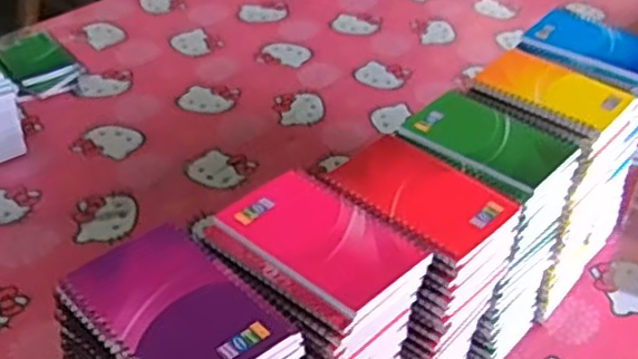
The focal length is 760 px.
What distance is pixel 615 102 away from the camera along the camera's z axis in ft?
2.224

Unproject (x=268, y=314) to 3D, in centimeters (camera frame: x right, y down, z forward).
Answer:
(-3.0, 8.3, 45.9)

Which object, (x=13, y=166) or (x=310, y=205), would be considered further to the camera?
(x=13, y=166)

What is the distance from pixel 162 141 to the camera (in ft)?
3.495

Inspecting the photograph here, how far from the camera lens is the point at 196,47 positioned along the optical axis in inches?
49.89

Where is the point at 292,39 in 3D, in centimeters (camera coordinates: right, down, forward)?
(-4.0, -22.9, 129.2)

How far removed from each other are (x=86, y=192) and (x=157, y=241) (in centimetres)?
49.6

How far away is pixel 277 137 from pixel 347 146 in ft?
0.324

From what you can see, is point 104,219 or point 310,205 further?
point 104,219

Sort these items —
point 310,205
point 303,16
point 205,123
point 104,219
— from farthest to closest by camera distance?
1. point 303,16
2. point 205,123
3. point 104,219
4. point 310,205

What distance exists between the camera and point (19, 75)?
115.1 cm

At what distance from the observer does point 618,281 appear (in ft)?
2.772

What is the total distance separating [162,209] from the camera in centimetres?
93.8

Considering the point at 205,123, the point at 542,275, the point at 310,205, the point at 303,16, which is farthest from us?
the point at 303,16

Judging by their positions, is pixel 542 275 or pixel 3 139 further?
pixel 3 139

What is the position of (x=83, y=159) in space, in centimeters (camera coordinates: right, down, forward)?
(-30.5, -2.3, 102.9)

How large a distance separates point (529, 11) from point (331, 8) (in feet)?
1.158

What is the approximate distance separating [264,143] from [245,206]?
51.5 cm

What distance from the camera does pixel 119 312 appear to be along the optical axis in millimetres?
457

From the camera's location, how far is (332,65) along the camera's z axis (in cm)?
121.8

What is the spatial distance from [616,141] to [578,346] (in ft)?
0.739

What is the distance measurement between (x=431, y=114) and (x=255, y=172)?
387mm

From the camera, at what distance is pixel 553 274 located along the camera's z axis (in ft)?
2.483
